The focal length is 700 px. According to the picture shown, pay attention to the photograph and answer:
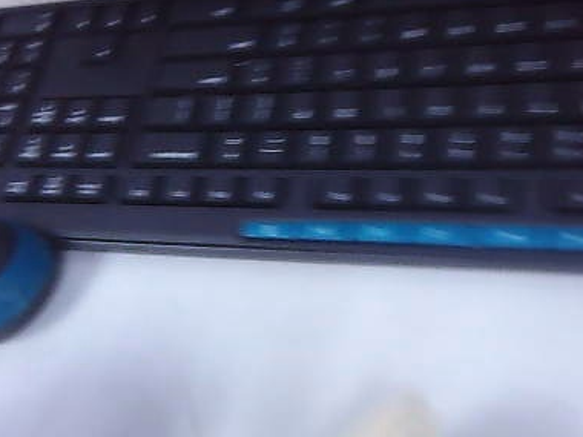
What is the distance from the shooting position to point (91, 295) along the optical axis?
299 millimetres

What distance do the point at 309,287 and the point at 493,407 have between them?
0.087 m

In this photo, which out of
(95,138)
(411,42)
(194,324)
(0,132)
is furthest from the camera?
(0,132)

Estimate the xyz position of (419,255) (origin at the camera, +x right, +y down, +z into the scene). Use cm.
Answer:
(4.7, 1.3, 25.3)

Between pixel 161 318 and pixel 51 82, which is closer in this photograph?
pixel 161 318

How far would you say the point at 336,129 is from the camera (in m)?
0.285

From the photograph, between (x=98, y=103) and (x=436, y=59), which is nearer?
(x=436, y=59)

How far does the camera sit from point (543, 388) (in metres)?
0.215

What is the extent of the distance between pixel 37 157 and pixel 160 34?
8.3 centimetres

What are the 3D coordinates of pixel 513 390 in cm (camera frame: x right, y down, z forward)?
(7.1, 5.5, 21.7)

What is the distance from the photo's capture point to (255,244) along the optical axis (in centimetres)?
27.7

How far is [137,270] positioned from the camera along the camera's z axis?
0.996 feet

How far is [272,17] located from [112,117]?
0.283ft

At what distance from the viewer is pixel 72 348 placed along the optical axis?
27.8cm

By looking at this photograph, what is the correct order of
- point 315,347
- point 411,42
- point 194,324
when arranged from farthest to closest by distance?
point 411,42 → point 194,324 → point 315,347

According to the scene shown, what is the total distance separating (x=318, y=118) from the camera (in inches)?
11.41

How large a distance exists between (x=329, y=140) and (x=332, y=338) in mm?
82

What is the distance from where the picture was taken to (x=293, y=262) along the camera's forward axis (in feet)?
0.932

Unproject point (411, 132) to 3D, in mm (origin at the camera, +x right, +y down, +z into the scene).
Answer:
(47, -33, 272)

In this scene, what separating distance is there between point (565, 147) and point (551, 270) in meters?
0.044

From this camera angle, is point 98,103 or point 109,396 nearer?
point 109,396

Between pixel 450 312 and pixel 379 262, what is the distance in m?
0.036

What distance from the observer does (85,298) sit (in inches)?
11.76
